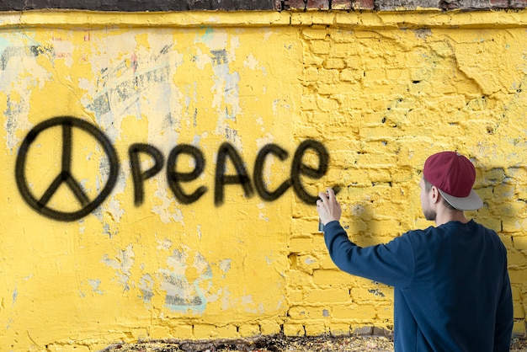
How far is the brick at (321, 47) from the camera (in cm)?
325.8
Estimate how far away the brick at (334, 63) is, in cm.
327.7
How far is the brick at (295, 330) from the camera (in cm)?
345.9
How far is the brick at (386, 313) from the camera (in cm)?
347.5
